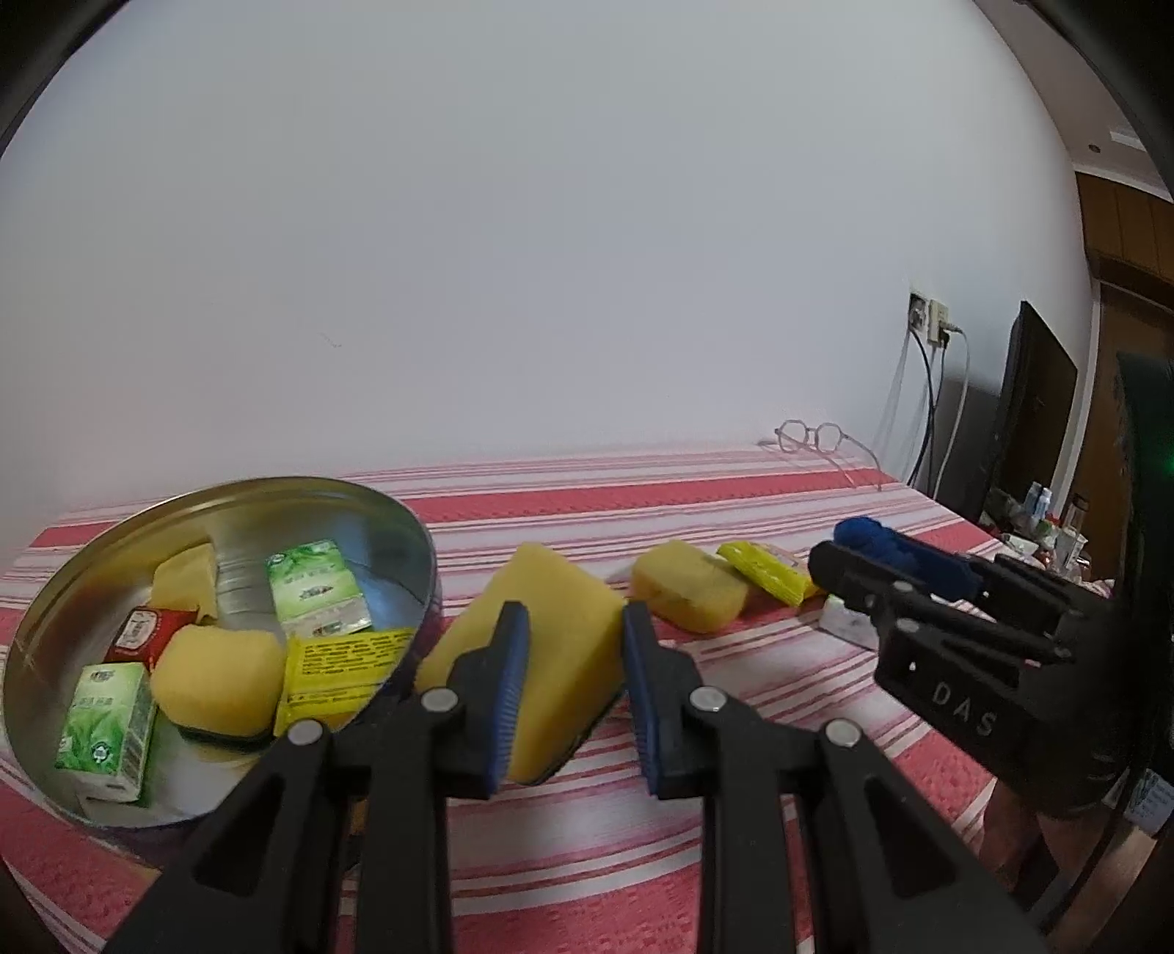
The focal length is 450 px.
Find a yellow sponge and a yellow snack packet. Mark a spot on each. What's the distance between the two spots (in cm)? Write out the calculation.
Yellow sponge: at (690, 588), depth ≈ 26.1 cm
Yellow snack packet: at (332, 674), depth ≈ 17.1 cm
Offset in the image plane ≈ 18.0 cm
Depth offset = 26.1 − 17.1 = 9.0 cm
Total distance = √(offset in the image plane² + depth offset²) = √(18.0² + 9.0²) = 20.1 cm
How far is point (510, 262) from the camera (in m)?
0.414
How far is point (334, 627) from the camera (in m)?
0.209
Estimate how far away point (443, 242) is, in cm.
38.3
